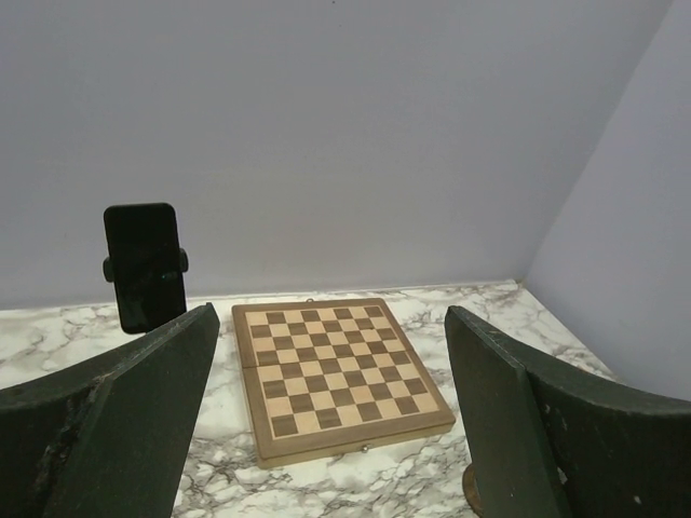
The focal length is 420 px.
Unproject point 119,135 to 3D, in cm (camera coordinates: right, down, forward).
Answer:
(-31.1, -17.5, 56.9)

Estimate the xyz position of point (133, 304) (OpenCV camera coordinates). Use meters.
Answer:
(-0.242, 0.046, 0.472)

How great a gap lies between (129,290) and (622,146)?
919 millimetres

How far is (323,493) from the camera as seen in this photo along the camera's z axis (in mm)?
513

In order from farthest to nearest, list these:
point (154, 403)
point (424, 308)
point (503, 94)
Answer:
point (424, 308), point (503, 94), point (154, 403)

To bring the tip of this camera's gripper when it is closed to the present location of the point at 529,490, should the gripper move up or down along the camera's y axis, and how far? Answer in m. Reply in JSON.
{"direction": "down", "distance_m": 0.026}

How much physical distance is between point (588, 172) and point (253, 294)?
755 mm

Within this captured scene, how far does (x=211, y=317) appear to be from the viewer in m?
0.148

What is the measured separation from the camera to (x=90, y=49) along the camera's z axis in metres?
0.504

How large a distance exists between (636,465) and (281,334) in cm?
65.7

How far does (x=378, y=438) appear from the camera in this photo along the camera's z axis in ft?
1.883

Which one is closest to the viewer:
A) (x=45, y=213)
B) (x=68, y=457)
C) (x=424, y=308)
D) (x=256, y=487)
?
(x=68, y=457)

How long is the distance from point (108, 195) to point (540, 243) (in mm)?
916

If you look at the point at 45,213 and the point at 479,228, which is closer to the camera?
the point at 45,213

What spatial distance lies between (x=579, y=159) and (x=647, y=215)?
0.599ft

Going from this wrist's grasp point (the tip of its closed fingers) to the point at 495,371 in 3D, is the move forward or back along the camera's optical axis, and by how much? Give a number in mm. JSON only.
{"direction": "back", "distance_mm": 49}

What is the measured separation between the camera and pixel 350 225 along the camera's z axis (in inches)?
31.09

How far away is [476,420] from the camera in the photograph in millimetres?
116

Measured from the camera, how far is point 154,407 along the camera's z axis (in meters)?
0.103

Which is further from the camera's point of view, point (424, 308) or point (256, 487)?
point (424, 308)

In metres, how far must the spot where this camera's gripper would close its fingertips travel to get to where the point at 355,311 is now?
0.635

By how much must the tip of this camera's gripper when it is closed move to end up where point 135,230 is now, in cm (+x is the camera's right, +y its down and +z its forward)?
(-22.2, -5.5, 30.2)

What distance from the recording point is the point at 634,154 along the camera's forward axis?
32.39 inches

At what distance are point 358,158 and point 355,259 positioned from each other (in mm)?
212

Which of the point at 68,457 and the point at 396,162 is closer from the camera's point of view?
the point at 68,457

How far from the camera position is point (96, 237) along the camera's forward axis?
2.091ft

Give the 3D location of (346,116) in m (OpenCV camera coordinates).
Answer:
(-0.004, -0.234, 0.666)
